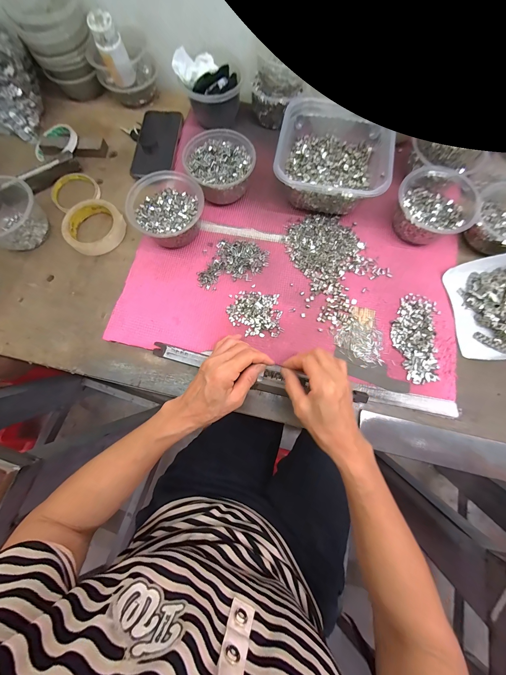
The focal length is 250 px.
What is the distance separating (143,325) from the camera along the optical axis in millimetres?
385

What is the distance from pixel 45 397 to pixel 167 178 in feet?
2.454

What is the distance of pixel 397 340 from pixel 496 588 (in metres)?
0.402

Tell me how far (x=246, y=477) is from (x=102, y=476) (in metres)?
0.302

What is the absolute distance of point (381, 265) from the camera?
0.407 metres

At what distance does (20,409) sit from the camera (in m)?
0.685

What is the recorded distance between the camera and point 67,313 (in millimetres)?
405

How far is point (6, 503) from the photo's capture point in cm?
39.0

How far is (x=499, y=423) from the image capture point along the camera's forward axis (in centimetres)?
35.6

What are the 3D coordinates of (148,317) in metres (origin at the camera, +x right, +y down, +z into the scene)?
(-0.164, -0.031, 0.389)

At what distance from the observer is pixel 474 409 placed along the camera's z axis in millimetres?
360

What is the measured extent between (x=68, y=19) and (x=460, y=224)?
0.737m

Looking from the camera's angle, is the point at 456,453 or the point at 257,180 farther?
the point at 257,180

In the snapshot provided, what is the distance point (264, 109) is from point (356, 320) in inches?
16.61

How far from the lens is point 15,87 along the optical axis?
0.449 m

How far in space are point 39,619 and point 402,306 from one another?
0.505 m

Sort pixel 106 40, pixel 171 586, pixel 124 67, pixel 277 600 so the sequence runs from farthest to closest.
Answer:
1. pixel 124 67
2. pixel 106 40
3. pixel 277 600
4. pixel 171 586

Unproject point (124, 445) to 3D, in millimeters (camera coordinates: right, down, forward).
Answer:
(-161, 136, 312)

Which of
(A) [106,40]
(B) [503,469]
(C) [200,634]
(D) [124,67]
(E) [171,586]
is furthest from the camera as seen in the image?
(D) [124,67]

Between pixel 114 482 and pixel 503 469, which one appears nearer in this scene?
pixel 114 482

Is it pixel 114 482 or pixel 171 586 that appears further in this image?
pixel 114 482

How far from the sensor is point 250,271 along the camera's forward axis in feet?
1.335

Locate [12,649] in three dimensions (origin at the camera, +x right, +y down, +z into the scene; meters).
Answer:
(-0.152, 0.198, 0.157)
